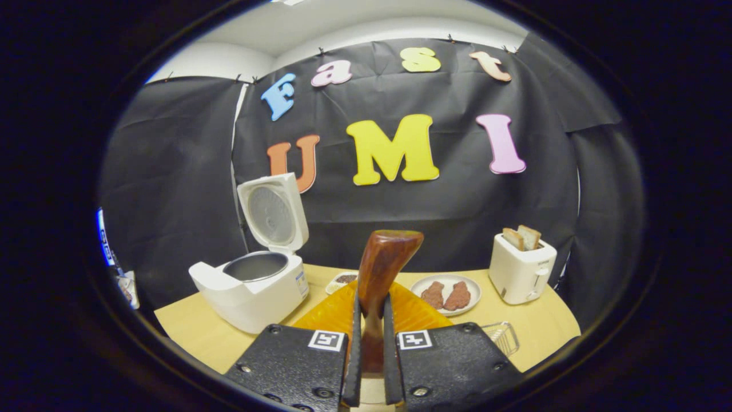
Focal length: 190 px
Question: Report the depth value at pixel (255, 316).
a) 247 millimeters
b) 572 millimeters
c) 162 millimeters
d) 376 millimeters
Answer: a

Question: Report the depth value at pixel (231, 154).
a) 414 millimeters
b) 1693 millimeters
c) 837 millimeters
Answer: c

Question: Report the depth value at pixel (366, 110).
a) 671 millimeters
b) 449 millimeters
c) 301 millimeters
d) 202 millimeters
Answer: a

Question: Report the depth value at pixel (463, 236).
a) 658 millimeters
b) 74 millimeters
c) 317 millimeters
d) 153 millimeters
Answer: a

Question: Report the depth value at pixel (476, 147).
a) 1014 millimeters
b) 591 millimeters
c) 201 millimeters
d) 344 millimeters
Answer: b

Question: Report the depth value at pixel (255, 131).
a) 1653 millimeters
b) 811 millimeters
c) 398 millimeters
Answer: b

